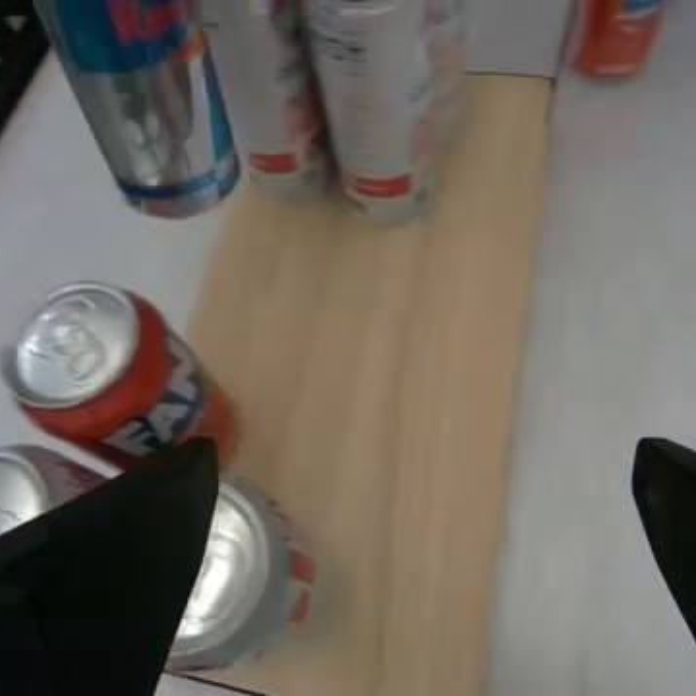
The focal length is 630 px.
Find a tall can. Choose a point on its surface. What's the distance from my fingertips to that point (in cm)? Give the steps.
Where the fingertips would meet: at (421, 464), depth ≈ 11.0 cm
Tall can: at (128, 41), depth ≈ 20.8 cm
Forward = object depth − fingertip depth = 20.8 − 11.0 = 9.8 cm
Right of the fingertips ≈ -8.9 cm
Down from the fingertips ≈ -12.4 cm
Straight-line distance = √(forward² + right² + down²) = √(9.8² + (-8.9)² + (-12.4)²) = 18.1 cm
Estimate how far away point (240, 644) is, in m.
0.194
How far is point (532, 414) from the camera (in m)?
0.378
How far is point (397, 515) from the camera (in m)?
0.316
